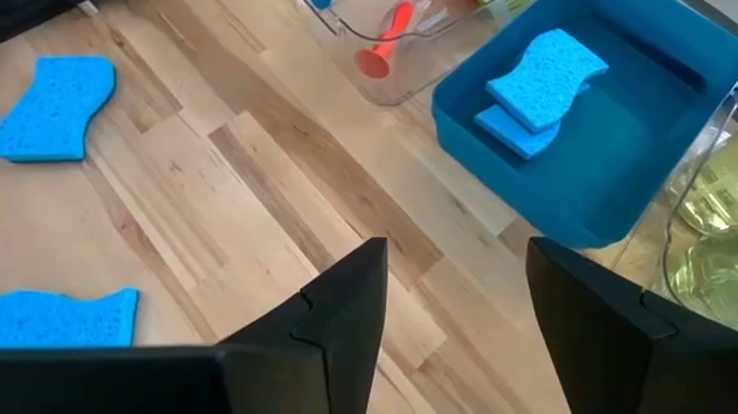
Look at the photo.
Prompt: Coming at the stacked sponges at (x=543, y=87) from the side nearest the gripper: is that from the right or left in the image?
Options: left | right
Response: left

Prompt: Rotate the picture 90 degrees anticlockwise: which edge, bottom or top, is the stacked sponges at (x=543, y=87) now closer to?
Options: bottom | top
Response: top

